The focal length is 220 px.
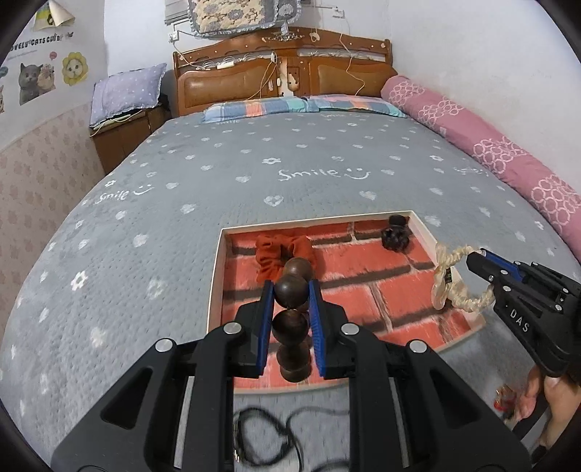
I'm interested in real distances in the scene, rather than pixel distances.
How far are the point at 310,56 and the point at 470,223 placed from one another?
1664mm

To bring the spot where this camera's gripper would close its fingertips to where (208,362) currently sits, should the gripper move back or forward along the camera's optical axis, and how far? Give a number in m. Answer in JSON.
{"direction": "back", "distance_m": 0.071}

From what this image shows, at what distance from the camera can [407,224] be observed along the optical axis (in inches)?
14.72

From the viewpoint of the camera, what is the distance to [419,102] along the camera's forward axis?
106.2 cm

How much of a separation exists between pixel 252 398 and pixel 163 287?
0.669ft

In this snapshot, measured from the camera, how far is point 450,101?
3.013 ft

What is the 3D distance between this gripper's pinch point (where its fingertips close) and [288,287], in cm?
1.8

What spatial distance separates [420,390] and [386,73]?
1.99 metres

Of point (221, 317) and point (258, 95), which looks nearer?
point (221, 317)

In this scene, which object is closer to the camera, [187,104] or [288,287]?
[288,287]

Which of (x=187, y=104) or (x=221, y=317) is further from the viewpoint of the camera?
(x=187, y=104)

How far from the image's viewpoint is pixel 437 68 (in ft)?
3.07

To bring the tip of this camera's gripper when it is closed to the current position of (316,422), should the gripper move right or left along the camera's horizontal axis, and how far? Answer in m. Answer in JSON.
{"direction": "right", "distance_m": 0.026}

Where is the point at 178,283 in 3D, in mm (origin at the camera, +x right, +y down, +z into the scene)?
(-165, 76, 298)

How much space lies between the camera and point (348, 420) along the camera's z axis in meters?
0.16

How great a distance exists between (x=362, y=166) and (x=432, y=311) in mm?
448

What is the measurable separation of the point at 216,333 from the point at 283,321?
4.1cm

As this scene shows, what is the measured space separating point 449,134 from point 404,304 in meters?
1.04

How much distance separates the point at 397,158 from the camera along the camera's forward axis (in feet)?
2.09

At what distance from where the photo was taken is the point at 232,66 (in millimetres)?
1304

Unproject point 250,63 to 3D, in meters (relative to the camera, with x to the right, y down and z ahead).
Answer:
(-0.293, -1.244, 1.308)

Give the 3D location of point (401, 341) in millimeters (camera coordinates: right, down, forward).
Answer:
(132, 131, 220)

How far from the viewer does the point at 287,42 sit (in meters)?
1.27

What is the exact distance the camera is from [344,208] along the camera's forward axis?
42.7 centimetres

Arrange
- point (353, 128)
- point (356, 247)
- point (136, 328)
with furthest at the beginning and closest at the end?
1. point (353, 128)
2. point (356, 247)
3. point (136, 328)

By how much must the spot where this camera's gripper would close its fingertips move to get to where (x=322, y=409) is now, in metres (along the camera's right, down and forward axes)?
(0.033, 0.144, 0.041)

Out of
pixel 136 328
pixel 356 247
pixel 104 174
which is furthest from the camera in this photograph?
pixel 104 174
